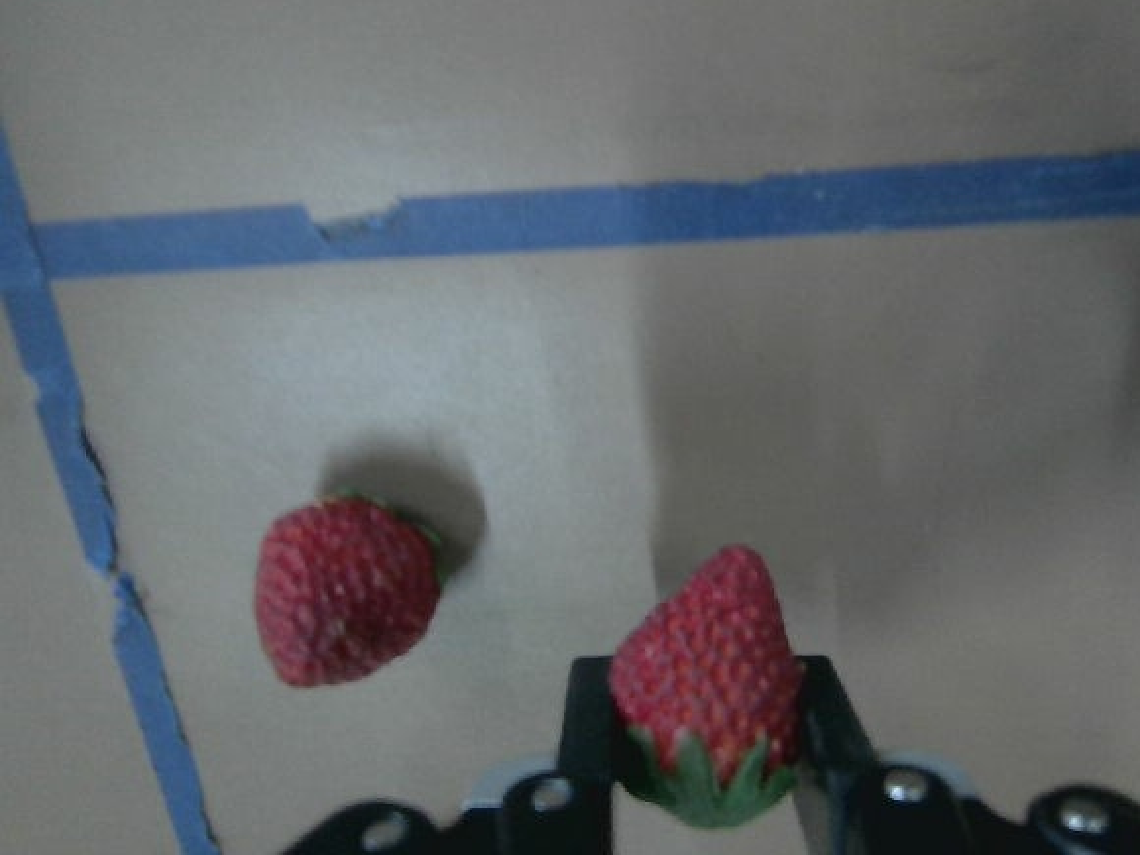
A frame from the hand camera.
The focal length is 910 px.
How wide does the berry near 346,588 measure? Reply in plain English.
2.9 centimeters or so.
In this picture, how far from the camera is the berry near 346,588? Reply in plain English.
Somewhere near 14.7 centimeters.
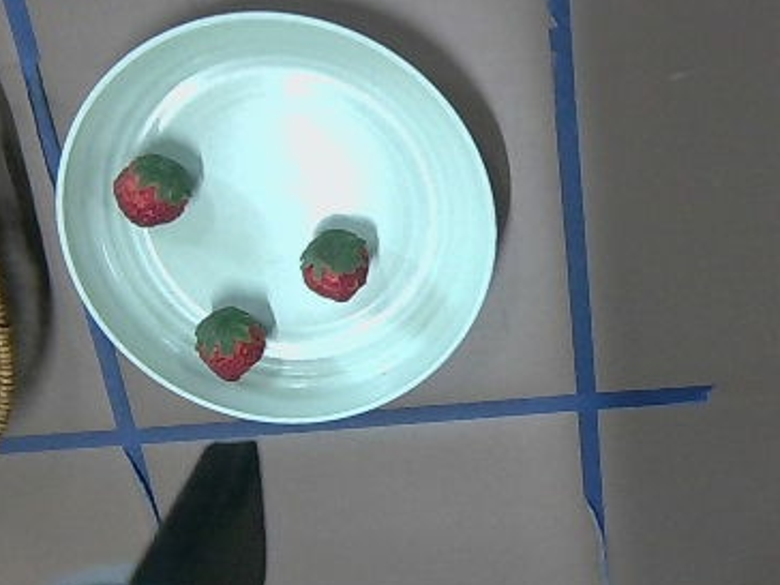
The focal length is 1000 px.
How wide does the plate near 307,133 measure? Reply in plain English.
19.5 centimeters or so.
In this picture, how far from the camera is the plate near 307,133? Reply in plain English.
Somewhere near 45.1 centimeters.
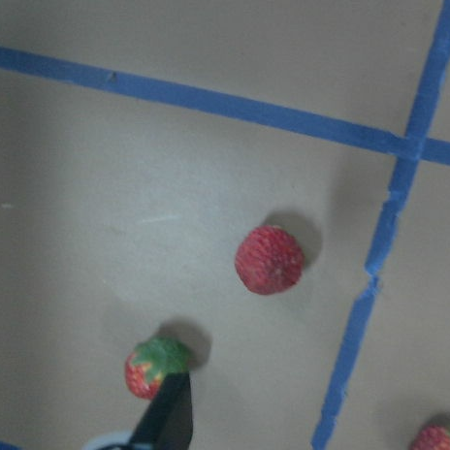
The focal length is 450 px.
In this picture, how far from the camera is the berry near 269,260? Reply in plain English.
Somewhere near 19.2 centimeters.
